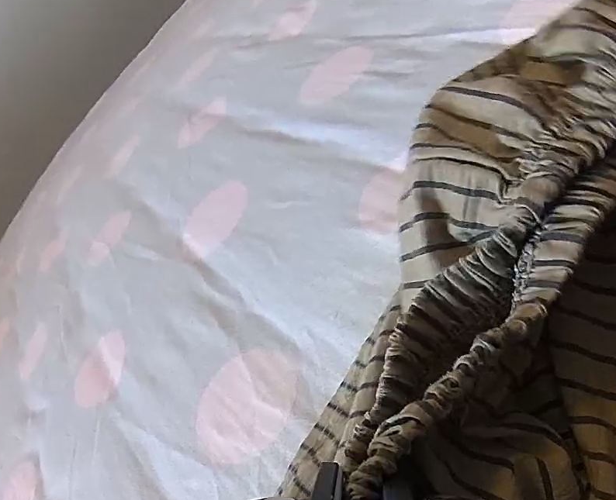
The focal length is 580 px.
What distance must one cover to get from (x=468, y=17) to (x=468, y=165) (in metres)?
0.26

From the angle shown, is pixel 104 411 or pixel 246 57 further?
pixel 246 57

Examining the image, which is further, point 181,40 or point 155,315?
point 181,40

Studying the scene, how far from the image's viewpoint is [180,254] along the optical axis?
456 millimetres

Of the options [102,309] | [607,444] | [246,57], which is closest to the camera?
[607,444]

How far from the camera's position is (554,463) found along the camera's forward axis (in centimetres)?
14.5

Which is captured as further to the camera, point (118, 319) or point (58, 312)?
point (58, 312)

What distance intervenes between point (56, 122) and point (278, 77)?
1.48 m

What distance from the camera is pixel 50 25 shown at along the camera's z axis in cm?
165.6

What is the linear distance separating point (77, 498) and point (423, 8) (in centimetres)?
46.0

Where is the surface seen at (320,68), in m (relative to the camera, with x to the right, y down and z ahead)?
(0.008, -0.158, 0.486)

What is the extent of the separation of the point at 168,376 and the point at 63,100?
1649 mm

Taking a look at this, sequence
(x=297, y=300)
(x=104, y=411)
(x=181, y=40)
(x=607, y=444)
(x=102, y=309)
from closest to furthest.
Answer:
(x=607, y=444) < (x=297, y=300) < (x=104, y=411) < (x=102, y=309) < (x=181, y=40)

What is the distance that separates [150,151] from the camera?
0.66 meters

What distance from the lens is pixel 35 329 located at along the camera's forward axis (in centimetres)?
61.5

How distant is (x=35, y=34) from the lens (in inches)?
64.69

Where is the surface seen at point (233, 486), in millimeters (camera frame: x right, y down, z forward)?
(-40, 120, 277)

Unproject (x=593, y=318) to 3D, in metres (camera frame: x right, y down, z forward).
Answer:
(0.088, 0.019, 0.162)

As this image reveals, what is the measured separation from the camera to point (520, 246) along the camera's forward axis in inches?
5.86

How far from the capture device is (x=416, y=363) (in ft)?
0.48

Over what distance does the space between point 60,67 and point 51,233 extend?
3.857 ft

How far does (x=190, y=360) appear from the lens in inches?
14.38
